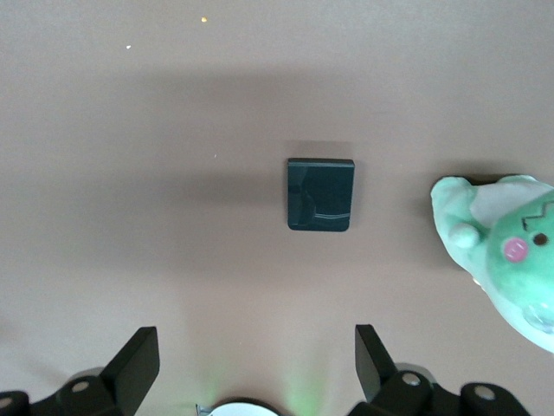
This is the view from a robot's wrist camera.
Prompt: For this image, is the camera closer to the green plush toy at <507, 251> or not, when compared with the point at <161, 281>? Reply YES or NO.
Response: YES

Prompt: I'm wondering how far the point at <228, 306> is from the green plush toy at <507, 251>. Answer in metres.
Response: Straight line: 0.35 m.

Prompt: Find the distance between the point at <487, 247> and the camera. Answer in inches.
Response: It's 10 in away.

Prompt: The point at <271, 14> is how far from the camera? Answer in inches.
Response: The depth is 12 in.

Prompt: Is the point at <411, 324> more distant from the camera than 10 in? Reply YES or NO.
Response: YES

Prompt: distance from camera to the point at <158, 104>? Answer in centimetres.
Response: Roughly 36 cm from the viewpoint.

